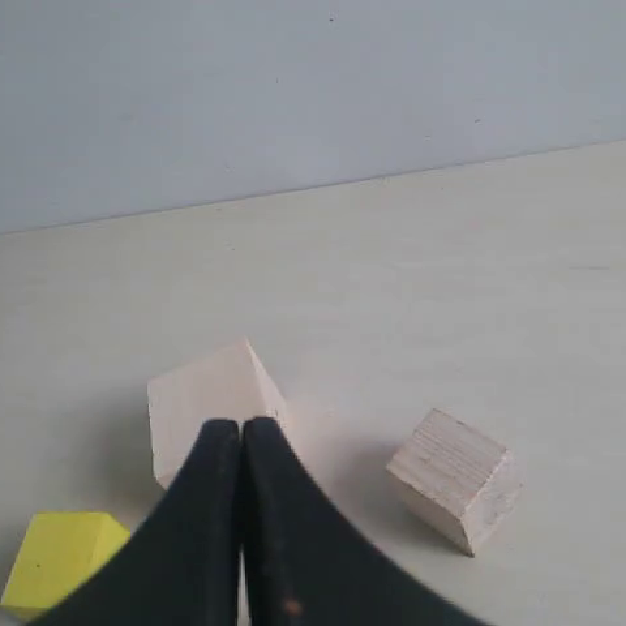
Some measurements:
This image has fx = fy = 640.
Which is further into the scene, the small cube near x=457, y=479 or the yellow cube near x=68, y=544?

The yellow cube, by depth.

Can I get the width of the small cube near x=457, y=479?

About 6.9 centimeters, judging by the image.

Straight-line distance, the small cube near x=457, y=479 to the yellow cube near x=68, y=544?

24.6 centimeters or so.

